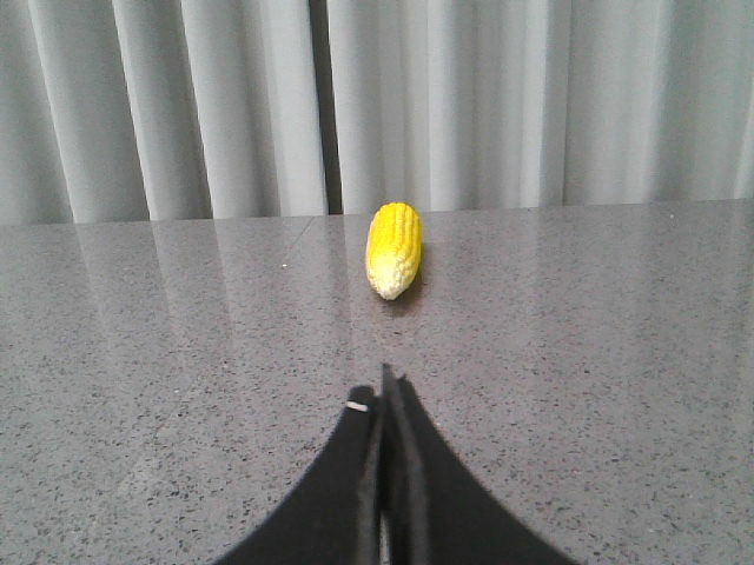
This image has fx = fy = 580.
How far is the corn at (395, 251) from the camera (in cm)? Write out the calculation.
Real size ≈ 4.8 cm
Endpoints: (366, 251), (422, 251)
Size in the image = 422 − 366 = 56 px
Distance from the camera = focal length × real size ÷ size in the image = 580 × 4.8 ÷ 56 = 49.7 cm
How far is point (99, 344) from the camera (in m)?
0.42
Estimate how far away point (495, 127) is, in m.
0.71
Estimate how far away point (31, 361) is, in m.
0.40
